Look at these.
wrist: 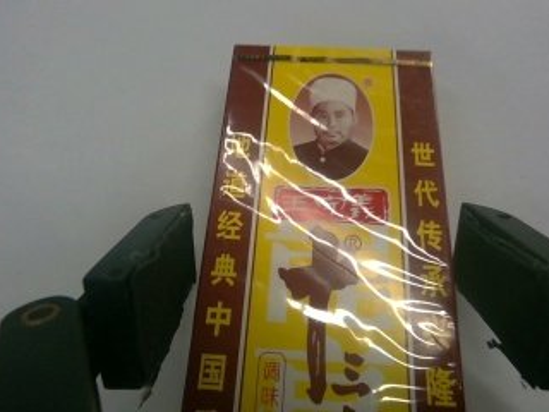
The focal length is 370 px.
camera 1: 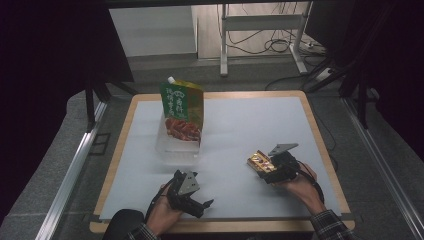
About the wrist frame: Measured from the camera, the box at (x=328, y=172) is 10.3 centimeters away.
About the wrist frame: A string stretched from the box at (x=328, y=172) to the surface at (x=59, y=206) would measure 9.0 centimeters.
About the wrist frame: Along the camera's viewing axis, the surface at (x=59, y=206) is 12.6 centimeters out.
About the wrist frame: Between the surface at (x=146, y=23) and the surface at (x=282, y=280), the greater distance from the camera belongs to the surface at (x=146, y=23).
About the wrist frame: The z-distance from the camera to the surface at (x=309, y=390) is 7.3 centimeters.
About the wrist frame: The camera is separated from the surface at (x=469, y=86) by 13.2 centimeters.
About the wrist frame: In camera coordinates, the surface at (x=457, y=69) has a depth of 13.5 centimeters.
